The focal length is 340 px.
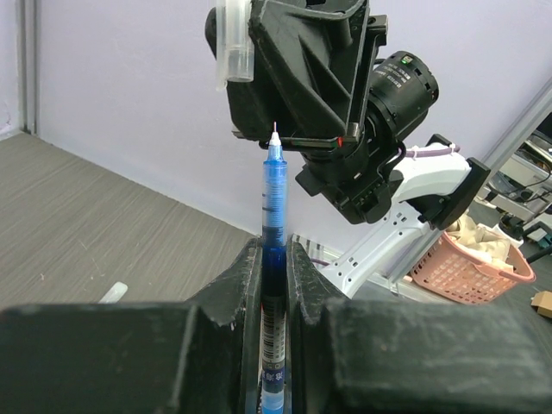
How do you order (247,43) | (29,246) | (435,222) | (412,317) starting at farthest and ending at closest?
(29,246), (435,222), (247,43), (412,317)

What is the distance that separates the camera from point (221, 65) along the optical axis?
0.131 m

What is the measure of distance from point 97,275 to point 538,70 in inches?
34.56

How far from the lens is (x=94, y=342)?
0.106ft

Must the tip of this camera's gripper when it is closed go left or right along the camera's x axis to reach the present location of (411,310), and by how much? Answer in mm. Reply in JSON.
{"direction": "right", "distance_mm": 16}

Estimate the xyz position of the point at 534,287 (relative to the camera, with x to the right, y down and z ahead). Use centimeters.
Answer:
(227.2, 69.7, 294.5)

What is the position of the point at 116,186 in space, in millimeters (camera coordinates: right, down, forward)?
(-373, -51, 784)

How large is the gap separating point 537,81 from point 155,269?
801 mm

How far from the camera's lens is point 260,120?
0.182 m

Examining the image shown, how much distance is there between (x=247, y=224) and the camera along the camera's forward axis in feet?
2.878

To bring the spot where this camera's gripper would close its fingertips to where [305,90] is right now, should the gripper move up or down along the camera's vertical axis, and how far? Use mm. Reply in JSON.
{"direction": "up", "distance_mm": 70}

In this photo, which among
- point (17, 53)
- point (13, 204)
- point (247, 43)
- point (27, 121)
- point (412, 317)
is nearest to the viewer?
point (412, 317)

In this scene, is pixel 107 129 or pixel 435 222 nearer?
pixel 435 222

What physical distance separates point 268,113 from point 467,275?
2.939 ft

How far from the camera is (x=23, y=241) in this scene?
23.01 inches

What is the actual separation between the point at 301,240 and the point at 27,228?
1.968 feet

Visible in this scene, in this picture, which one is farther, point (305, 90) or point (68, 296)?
point (68, 296)

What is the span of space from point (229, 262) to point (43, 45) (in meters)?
0.632

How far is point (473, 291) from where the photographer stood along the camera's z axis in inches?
36.18

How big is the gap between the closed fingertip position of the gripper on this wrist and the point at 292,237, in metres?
0.752

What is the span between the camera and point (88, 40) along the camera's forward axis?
721 mm

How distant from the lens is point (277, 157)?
0.403ft

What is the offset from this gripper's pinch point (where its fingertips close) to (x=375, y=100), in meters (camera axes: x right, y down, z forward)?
(0.081, -0.102, 0.118)

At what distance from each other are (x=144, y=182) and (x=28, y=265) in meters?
0.339

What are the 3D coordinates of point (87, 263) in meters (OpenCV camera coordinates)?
(-0.337, 0.098, 0.599)

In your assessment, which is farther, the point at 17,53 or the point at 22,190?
the point at 17,53

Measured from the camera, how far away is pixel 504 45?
1.979ft
